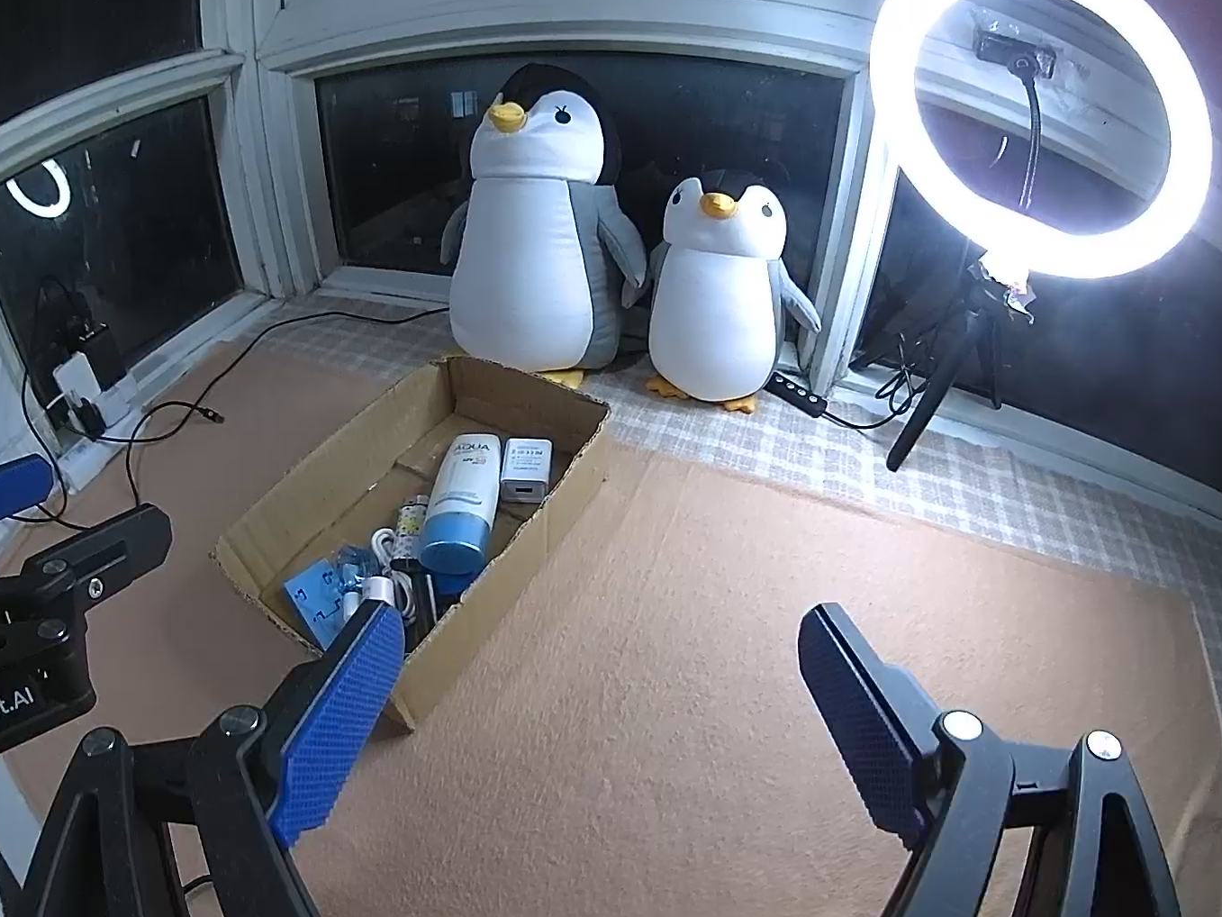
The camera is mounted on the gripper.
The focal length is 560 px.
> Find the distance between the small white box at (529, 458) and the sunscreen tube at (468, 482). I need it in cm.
5.6 centimetres
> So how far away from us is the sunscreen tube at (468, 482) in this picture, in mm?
374 millimetres
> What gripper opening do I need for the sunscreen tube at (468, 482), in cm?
4.5 centimetres
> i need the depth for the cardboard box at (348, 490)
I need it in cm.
40.2 centimetres
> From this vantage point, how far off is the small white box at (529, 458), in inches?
16.3 inches
